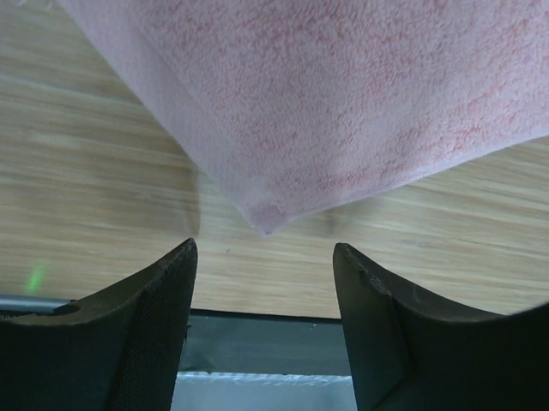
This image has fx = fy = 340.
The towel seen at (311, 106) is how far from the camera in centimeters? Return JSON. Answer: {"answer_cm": 10.6}
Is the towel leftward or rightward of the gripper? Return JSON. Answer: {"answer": "right"}
